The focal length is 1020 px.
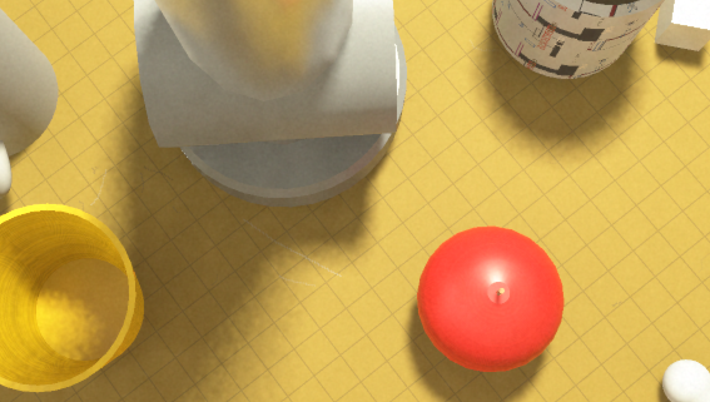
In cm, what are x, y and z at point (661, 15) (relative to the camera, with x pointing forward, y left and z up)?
(56.7, -16.9, 10.2)

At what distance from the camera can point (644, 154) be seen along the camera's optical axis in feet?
1.843

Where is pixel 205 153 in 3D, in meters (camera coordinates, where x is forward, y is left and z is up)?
(0.527, 0.077, 0.025)

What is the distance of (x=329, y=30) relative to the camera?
383 millimetres

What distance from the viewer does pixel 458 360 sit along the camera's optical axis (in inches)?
19.71

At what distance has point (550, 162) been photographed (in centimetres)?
56.1

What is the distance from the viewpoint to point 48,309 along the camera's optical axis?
543 millimetres

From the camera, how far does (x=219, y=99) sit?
0.438 m

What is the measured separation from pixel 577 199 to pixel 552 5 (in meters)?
0.124

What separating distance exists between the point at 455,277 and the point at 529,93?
0.439ft

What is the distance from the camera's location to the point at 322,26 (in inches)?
14.62

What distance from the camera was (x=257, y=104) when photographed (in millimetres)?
441

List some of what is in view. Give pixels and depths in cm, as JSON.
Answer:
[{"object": "block", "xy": [689, 16], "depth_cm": 54.1}, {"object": "bulb", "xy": [698, 395], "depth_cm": 51.6}]
